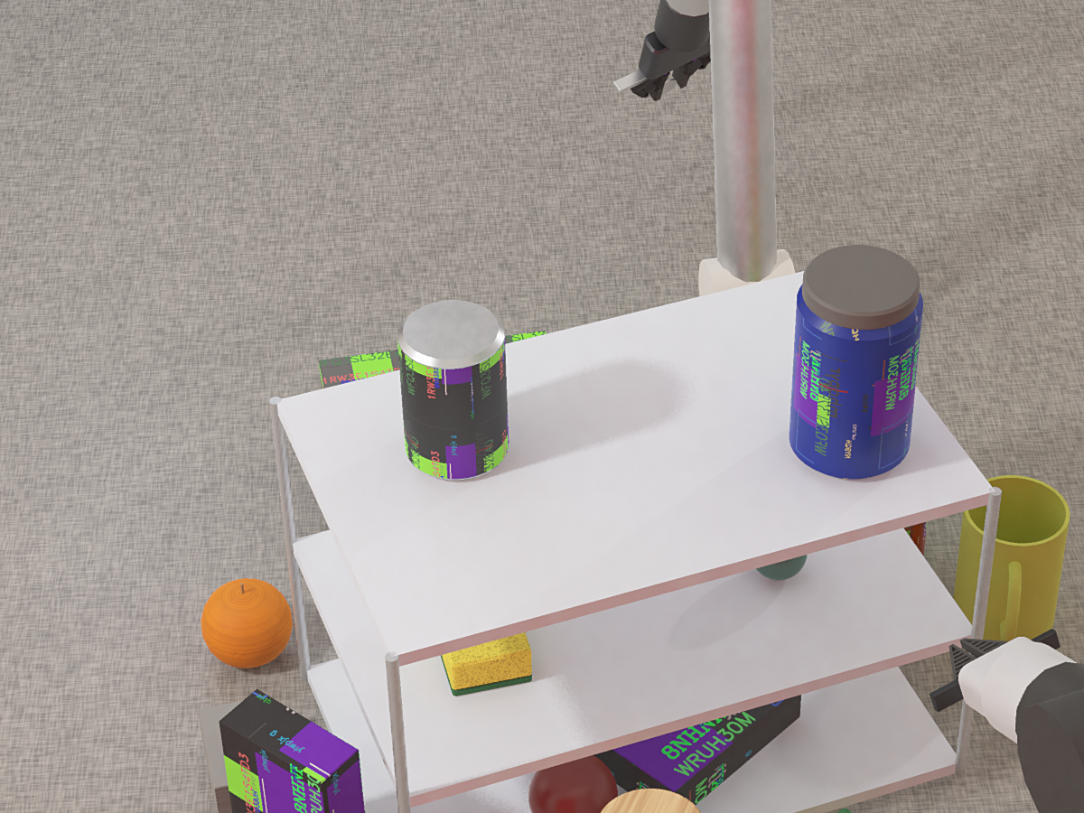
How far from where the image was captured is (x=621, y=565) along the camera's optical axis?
1759mm

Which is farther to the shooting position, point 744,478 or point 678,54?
point 678,54

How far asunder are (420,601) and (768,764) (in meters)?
0.39

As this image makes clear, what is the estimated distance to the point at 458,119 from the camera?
2.70m

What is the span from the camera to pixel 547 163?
2.63 m

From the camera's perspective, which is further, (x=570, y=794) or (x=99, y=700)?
(x=99, y=700)

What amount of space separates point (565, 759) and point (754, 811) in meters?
0.20

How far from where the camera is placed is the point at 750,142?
2.21m

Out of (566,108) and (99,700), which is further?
(566,108)

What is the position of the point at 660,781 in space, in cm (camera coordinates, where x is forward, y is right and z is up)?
(193.2, 8.8, -28.0)

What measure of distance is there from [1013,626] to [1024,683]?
0.38 m

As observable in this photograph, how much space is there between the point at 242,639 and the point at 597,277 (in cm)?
60.4

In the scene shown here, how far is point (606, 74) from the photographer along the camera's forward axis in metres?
2.76

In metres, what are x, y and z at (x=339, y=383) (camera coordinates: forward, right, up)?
(2.244, -0.175, 0.020)

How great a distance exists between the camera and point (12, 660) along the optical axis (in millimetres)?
2108

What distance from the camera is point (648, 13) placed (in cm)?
284.8

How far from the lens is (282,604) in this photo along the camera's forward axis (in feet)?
6.81

